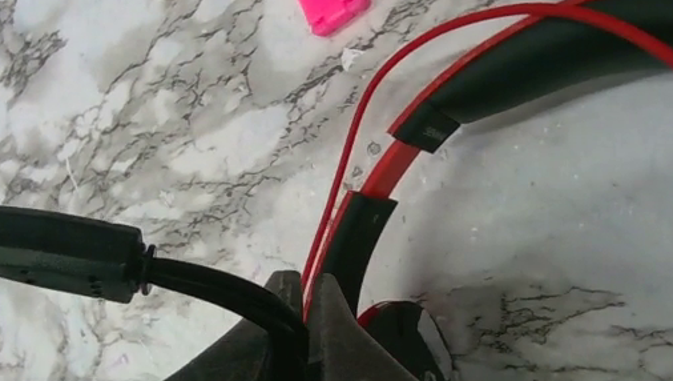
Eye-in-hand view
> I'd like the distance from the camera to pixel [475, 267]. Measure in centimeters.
Pixel [475, 267] is at a depth of 21 centimeters.
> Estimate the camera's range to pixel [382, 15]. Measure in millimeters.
Relative to the camera, pixel [382, 15] sits at a depth of 221 millimeters.
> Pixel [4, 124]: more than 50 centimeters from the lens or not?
No
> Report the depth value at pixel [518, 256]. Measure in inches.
The range from the camera to pixel [518, 256] is 8 inches.
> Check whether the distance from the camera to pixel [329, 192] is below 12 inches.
Yes
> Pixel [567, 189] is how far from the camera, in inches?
From where the picture was taken, pixel [567, 189] is about 7 inches away.
